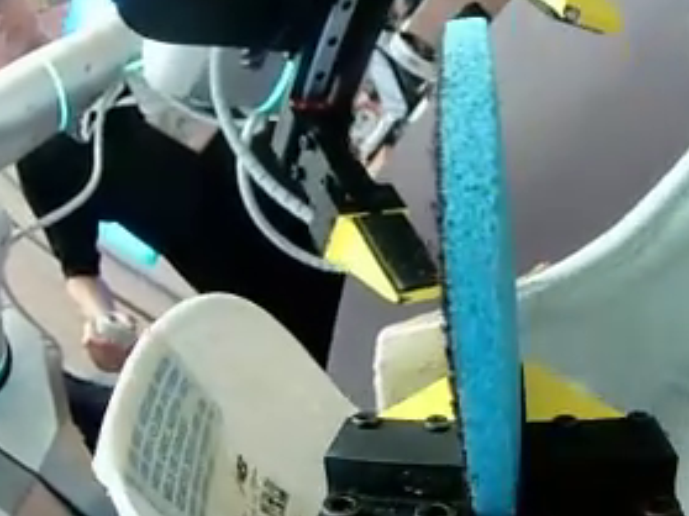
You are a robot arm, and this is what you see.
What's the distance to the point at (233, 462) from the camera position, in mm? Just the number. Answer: 106
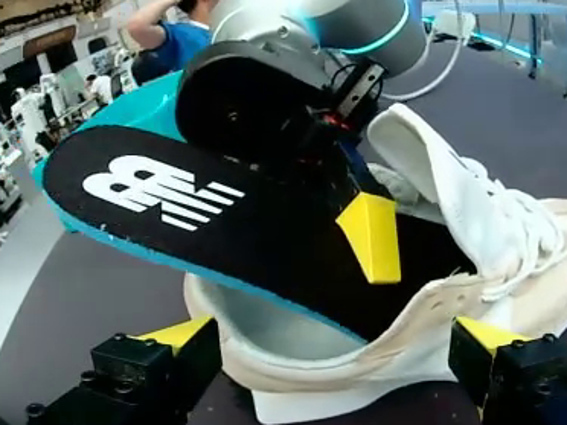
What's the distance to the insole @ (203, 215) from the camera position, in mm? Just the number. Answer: 113
